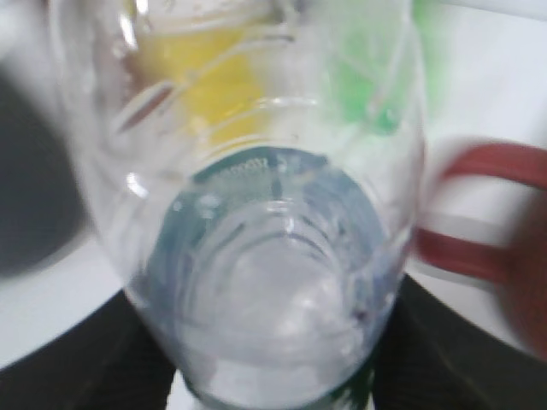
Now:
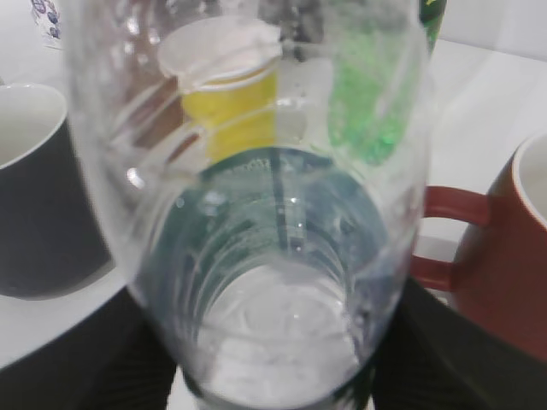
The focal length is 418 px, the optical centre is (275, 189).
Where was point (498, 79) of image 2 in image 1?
[498, 38]
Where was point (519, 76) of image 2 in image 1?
[520, 34]
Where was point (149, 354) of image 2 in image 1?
on the gripper
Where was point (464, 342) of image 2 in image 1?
on the gripper
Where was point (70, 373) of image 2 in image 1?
on the gripper
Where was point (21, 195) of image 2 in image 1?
out of view
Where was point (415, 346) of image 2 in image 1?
on the gripper
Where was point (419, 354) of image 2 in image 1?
on the gripper
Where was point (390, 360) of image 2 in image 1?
on the gripper
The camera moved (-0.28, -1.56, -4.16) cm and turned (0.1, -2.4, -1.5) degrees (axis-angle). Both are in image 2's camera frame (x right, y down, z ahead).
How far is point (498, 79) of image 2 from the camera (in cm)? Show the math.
In image 1: (498, 38)
Lens distortion: small
Without the rotation = (498, 38) rotated by (-0.1, 2.4, 1.5) degrees = (525, 41)
Shift in y = 41 - 79 = -38 px
Pixels from centre = 41 - 189 = -148 px
Depth = (focal length * move down - pixels from centre * move ahead) / shift = (418 * (-1.56) - (-148) * (-4.16)) / (-38) = (-652.08 - 615.68) / (-38) = -1267.76 / (-38) = 33.4 cm
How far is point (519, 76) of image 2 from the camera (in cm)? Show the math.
In image 1: (520, 34)
Lens distortion: small
Without the rotation = (520, 34) rotated by (-0.1, 2.4, 1.5) degrees = (548, 38)
Shift in y = 38 - 76 = -38 px
Pixels from centre = 38 - 189 = -151 px
Depth = (focal length * move down - pixels from centre * move ahead) / shift = (418 * (-1.56) - (-151) * (-4.16)) / (-38) = (-652.08 - 628.16) / (-38) = -1280.24 / (-38) = 33.7 cm
